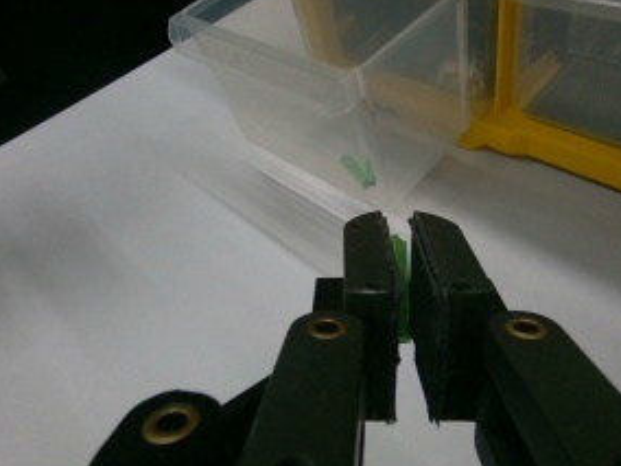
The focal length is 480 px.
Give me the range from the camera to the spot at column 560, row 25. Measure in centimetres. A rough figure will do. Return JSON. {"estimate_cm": 19}
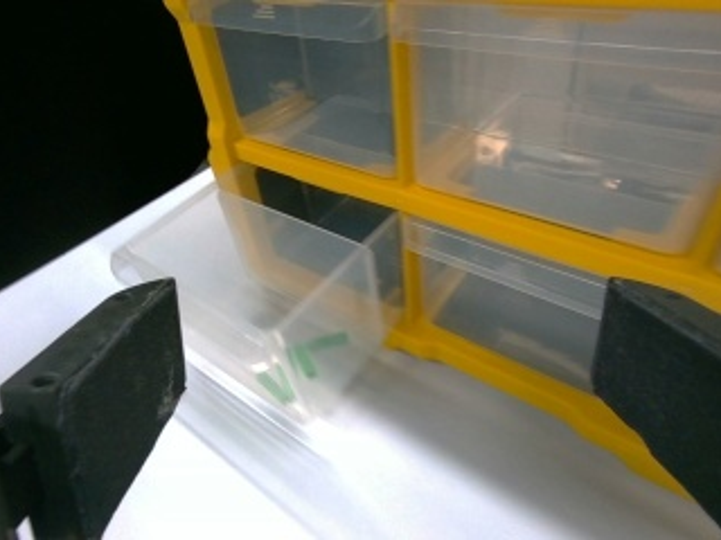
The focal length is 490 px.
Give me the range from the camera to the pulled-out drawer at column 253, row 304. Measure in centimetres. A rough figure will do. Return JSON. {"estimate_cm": 34}
